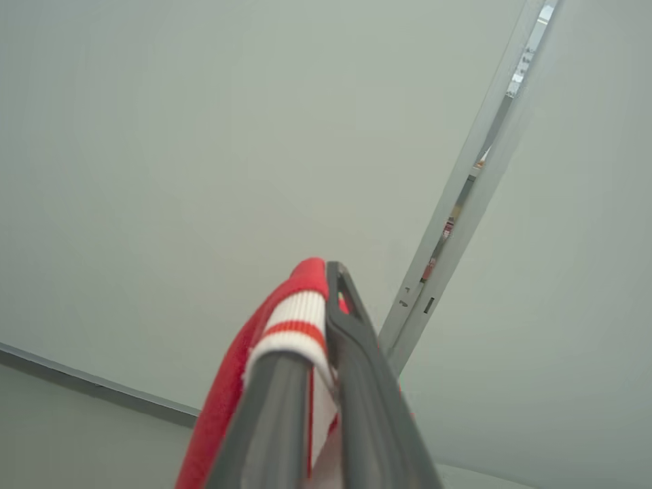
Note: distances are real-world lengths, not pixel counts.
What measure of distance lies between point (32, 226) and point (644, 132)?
1138 mm

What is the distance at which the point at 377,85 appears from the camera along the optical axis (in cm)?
56.1

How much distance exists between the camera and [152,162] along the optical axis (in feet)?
1.929

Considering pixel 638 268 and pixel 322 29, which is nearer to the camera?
pixel 322 29

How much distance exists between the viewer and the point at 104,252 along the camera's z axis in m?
0.630

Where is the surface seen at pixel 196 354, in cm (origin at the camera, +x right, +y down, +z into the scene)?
(-27.1, 23.2, 68.8)

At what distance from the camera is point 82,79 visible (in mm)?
544

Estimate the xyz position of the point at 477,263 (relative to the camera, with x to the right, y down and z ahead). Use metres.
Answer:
(0.287, 0.037, 0.648)

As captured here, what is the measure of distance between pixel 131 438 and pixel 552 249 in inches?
36.63

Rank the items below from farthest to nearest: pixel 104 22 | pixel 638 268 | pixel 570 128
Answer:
1. pixel 638 268
2. pixel 570 128
3. pixel 104 22

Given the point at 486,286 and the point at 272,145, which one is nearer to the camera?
the point at 272,145

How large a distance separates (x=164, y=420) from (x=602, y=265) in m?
0.977

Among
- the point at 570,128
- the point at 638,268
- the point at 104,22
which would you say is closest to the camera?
the point at 104,22

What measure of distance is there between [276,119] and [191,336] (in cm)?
46.2

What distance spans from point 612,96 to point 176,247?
0.817 metres

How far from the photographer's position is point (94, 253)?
63.0 centimetres

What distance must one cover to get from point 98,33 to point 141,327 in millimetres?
542

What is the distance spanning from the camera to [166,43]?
0.530m

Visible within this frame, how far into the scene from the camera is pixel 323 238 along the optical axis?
632mm

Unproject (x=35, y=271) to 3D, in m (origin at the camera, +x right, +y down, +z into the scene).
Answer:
(-0.587, 0.054, 0.637)

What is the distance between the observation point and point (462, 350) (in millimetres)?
694

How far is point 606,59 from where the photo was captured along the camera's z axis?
1.806 ft

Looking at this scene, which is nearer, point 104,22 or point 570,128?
point 104,22
